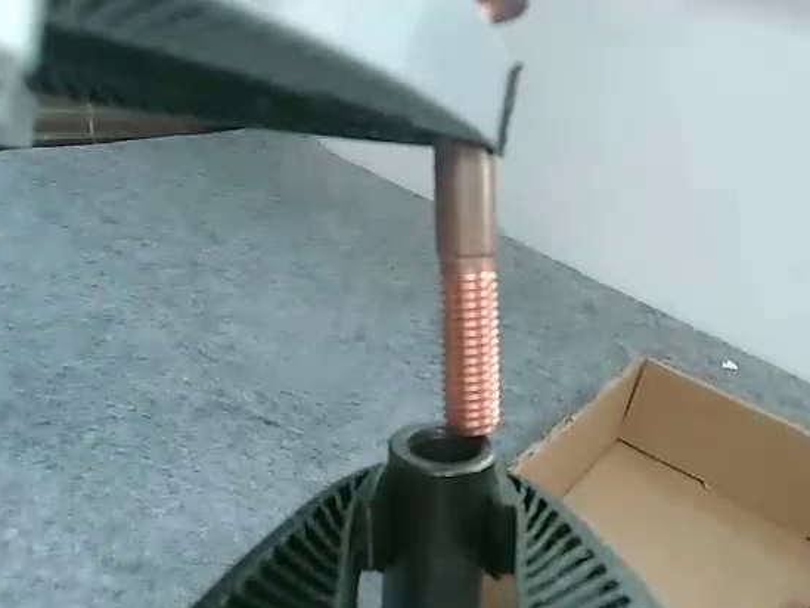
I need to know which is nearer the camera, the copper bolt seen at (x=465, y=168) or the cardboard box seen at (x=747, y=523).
the copper bolt
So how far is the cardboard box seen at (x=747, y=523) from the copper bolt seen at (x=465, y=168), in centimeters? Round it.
approximately 27 centimeters
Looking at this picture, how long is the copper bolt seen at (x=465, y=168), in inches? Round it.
approximately 2 inches
